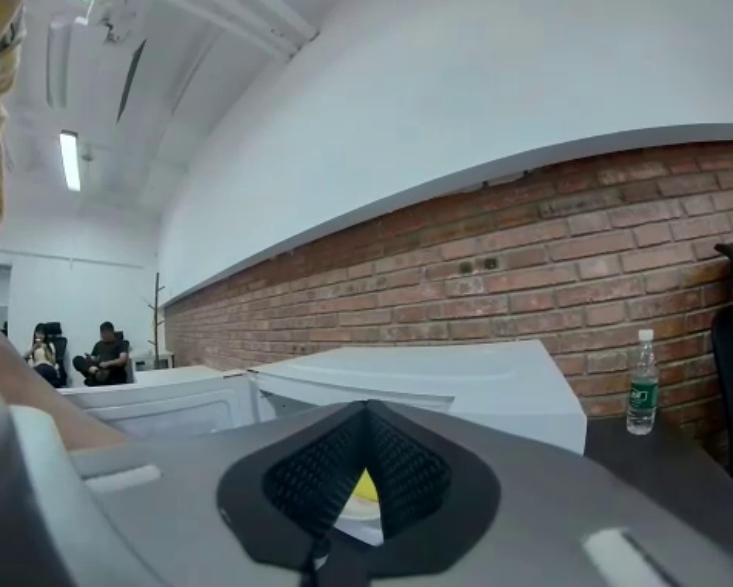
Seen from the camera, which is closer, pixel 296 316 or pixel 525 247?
pixel 525 247

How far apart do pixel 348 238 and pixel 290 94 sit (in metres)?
0.937

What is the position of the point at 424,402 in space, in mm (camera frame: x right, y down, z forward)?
(52, 99, 196)

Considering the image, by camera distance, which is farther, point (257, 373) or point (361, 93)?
point (361, 93)

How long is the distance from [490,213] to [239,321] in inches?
58.06

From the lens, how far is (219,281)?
1618 millimetres

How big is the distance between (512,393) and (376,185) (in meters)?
0.640

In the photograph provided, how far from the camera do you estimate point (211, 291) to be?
5.653 feet

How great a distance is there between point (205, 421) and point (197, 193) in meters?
2.332

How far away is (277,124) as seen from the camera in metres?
1.027

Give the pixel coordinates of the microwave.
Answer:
(448, 379)

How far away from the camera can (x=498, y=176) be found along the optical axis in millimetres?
520

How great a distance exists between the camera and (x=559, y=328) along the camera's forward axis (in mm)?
475

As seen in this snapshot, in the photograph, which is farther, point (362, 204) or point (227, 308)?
point (227, 308)

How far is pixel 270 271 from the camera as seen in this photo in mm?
1184

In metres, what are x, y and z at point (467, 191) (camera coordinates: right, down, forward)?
(0.293, -0.296, 0.610)

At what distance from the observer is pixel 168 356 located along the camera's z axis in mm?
2642

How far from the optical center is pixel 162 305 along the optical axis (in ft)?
8.931
